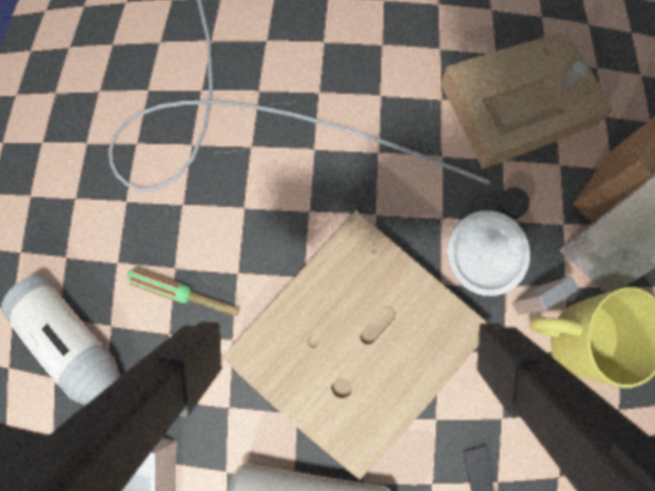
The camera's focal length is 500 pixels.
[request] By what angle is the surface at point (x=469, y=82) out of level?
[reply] about 1 deg
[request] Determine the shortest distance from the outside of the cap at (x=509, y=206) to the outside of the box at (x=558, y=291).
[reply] about 64 mm
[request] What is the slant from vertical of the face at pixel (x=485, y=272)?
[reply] about 90 deg
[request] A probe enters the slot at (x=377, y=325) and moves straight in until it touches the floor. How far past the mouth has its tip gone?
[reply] about 12 mm
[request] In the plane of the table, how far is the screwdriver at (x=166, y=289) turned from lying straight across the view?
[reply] about 16 deg
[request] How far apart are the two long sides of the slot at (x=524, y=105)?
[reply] about 38 mm
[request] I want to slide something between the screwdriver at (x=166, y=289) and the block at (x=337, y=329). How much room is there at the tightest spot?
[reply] about 19 mm
